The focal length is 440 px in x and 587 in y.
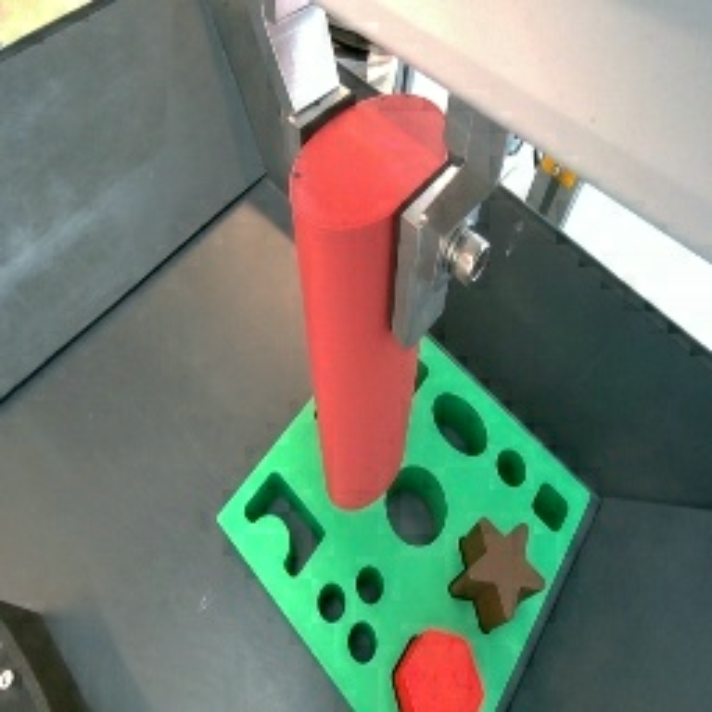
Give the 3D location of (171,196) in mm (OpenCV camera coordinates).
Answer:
(-212, -144, 518)

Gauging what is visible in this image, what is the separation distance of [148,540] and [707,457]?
0.48m

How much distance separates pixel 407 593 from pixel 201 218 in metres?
0.41

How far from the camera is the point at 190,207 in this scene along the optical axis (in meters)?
0.53

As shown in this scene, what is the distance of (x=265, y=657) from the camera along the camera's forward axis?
36.3cm

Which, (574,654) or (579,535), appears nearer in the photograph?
(574,654)

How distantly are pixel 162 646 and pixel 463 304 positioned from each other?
1.211 ft

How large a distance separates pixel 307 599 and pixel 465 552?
5.06 inches

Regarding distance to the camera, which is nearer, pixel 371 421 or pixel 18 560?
pixel 371 421

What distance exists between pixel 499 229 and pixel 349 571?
266 mm

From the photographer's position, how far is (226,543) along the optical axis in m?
0.40

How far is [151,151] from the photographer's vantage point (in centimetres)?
50.5

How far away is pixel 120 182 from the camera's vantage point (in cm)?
48.9

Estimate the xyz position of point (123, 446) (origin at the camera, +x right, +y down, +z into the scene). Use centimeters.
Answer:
(-22.4, 6.8, 43.0)

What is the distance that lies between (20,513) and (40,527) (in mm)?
23

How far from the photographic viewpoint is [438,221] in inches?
4.31

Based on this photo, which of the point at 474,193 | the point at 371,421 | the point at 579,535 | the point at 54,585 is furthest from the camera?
the point at 579,535

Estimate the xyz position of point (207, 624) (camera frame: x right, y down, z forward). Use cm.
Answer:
(-12.1, 17.3, 37.1)

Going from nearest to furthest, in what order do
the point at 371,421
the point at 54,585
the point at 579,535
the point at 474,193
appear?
the point at 474,193 < the point at 371,421 < the point at 54,585 < the point at 579,535

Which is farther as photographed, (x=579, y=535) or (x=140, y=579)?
(x=579, y=535)

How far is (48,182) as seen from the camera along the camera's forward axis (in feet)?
1.49

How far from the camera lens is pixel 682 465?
0.36 m

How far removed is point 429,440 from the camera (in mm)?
392
